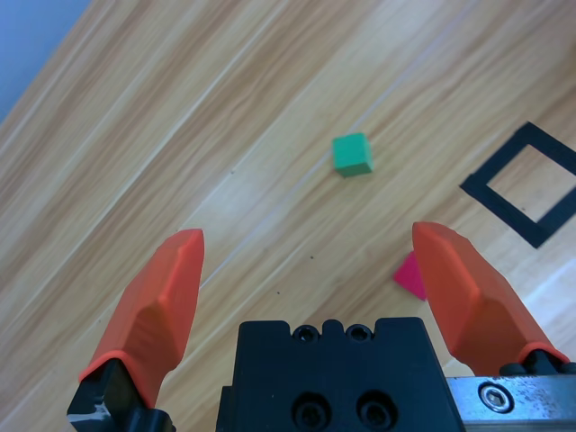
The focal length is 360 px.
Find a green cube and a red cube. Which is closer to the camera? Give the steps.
Green cube: pixel (351, 154), depth ≈ 43.1 cm
Red cube: pixel (409, 275), depth ≈ 37.9 cm
Compare the depths: 37.9 < 43.1
Answer: red cube
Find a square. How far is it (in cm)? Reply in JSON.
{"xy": [531, 224], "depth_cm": 37.6}
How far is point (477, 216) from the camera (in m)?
0.399
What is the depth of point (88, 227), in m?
0.660
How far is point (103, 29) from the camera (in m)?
0.751
